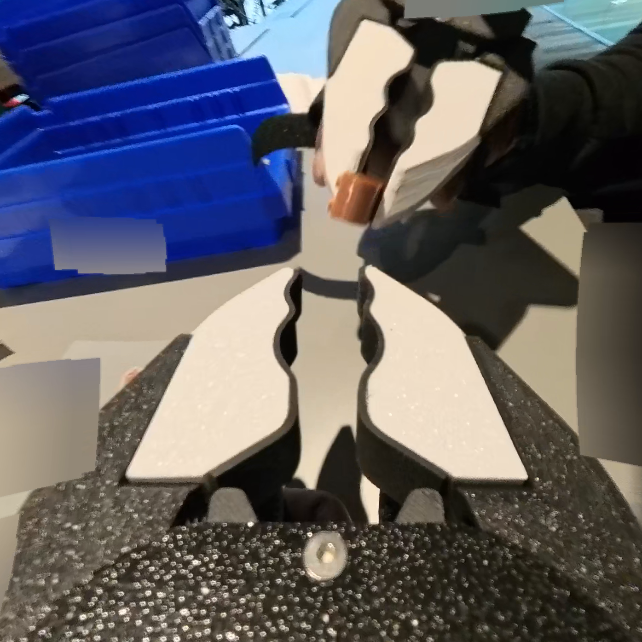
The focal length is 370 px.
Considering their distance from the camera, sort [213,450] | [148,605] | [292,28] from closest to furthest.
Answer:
[148,605] < [213,450] < [292,28]

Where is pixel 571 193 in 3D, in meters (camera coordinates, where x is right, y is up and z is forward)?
(0.218, 0.112, 0.311)

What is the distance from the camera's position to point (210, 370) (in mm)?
84

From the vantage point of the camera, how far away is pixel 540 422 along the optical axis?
72 mm

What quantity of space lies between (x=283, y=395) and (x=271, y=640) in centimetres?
4.0

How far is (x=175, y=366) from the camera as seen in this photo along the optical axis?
0.085m

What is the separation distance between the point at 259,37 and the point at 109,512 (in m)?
1.483

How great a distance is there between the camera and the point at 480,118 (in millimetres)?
142

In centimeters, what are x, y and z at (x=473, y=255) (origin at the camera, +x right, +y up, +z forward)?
(11.1, 4.8, 26.3)

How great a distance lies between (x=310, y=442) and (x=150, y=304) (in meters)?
0.179

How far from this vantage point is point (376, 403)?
0.249 feet

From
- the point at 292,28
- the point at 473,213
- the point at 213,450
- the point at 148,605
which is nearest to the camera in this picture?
the point at 148,605

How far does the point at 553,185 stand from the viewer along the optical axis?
30.3 centimetres

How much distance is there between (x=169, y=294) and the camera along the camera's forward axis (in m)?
0.298

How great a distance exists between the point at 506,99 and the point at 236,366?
6.03 inches

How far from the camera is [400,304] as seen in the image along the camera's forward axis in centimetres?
10.4

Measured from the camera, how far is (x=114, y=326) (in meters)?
0.283

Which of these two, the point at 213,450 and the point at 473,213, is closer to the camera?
the point at 213,450

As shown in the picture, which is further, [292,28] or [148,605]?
[292,28]

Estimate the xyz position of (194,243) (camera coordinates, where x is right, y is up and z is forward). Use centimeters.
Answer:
(-10.6, 6.6, 31.4)

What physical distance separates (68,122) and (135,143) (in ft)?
0.235

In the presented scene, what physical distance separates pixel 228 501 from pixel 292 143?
0.603 feet
